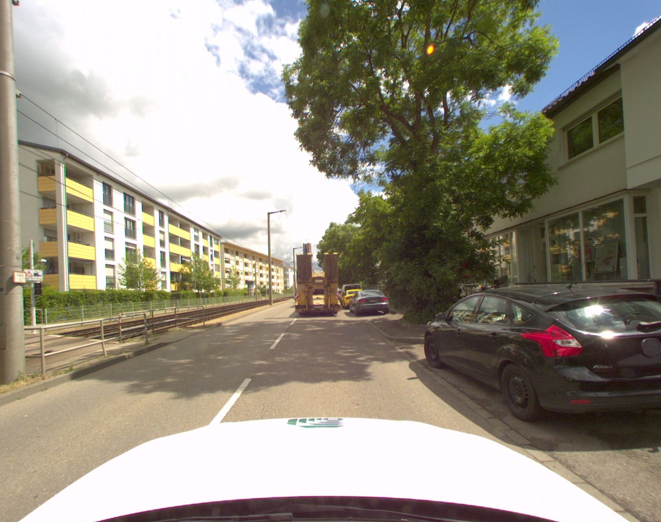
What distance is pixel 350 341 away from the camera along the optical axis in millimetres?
9678

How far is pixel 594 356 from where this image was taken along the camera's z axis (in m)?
3.41

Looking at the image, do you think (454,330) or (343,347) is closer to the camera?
(454,330)

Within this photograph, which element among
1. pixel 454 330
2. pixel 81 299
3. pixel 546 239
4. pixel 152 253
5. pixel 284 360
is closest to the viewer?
pixel 454 330

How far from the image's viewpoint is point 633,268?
9201 millimetres

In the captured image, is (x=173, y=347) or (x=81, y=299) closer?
(x=173, y=347)

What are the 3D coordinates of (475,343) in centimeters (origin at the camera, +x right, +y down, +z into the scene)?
(201, 116, 488)

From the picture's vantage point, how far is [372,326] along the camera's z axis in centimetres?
1334

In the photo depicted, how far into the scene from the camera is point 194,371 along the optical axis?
6.32 meters

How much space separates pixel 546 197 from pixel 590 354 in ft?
38.0

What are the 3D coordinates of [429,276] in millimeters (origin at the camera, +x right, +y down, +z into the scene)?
(3276, 562, 11717)

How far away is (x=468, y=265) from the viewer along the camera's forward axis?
12200 millimetres

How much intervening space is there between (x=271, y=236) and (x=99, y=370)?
29947mm

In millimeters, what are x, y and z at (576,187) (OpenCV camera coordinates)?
(7825, -2266, 11743)

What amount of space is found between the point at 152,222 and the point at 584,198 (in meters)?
44.4

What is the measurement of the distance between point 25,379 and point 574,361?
784 centimetres

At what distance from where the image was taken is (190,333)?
11.9m

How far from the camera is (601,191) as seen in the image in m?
10.8

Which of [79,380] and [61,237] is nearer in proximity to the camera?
[79,380]

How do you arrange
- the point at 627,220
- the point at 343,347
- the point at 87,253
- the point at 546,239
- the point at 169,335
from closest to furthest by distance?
the point at 343,347
the point at 627,220
the point at 169,335
the point at 546,239
the point at 87,253

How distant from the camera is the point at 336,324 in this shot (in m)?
14.3

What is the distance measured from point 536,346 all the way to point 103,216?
3927 cm

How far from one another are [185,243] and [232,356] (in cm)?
5263
